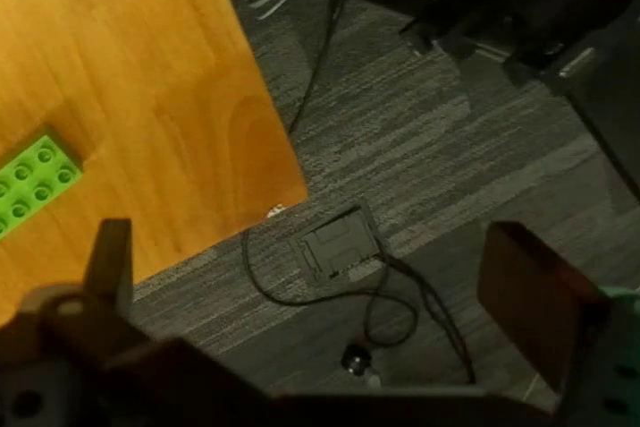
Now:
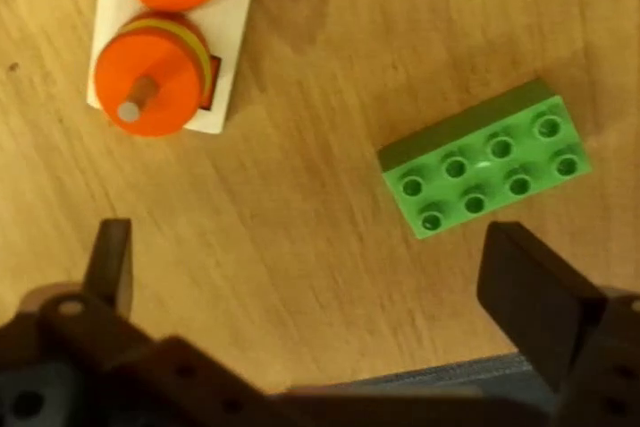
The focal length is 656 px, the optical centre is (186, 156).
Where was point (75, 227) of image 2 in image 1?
out of view
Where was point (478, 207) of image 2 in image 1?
[21, 212]
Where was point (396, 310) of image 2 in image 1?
[12, 292]
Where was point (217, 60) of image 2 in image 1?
out of view
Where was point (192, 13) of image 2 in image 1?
out of view
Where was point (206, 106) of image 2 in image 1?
out of view
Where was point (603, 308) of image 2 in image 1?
on the gripper
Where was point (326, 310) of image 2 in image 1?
out of view
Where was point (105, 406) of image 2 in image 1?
on the gripper
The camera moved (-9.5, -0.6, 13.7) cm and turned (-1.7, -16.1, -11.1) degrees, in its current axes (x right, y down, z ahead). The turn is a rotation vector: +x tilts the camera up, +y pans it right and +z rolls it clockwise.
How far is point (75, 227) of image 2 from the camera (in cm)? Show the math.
Same point in image 1: out of view, so can't triangulate
Estimated depth: about 29.1 cm
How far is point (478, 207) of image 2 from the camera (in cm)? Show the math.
Same point in image 1: (21, 212)
Lens distortion: small
Corrected for the turn = (21, 212) rotated by (1.7, 16.1, 11.1) degrees = (202, 177)
Shift in x = 202 - 478 = -276 px
Pixels from centre = 202 - 186 = 16 px
Depth = (focal length * move right - pixels from centre * move ahead) / shift = (656 * (-9.5) - 16 * 13.7) / (-276) = (-6232 - 219.2) / (-276) = -6451.2 / (-276) = 23.4 cm
